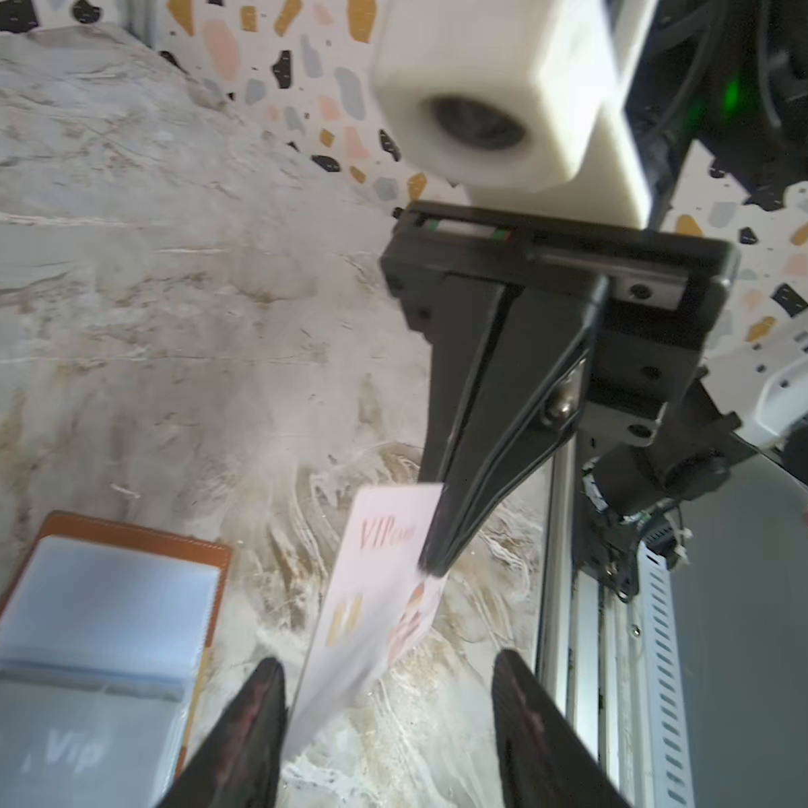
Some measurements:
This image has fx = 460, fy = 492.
### How far in front of the end effector tip, along its axis, is the white VIP card near <374, 594>?
0.7 inches forward.

### Is the white VIP card near <374, 594> left or right of the gripper, and by how much?
Should be 0.1 inches left.

